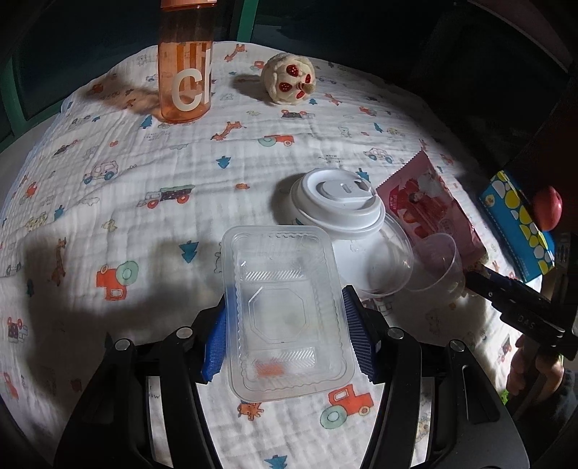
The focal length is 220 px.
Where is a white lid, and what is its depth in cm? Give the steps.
Position in the image: (332, 199)
Edges: (295, 182), (382, 224)
Size in pixels = √((382 − 295)² + (224 − 182)²) = 97 px
Actual size ≈ 8.7 cm
Distance from the camera = focal length × actual size / size in pixels = 220 × 8.7 / 97 = 19.7 cm
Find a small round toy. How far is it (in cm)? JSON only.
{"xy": [288, 75], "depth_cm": 26.3}
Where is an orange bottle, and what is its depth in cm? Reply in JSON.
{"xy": [193, 85], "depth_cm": 20.5}
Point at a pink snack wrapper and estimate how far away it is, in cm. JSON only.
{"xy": [416, 196], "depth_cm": 20.6}
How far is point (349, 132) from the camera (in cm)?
31.1
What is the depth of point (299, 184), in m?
0.198
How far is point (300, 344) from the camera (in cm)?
11.0
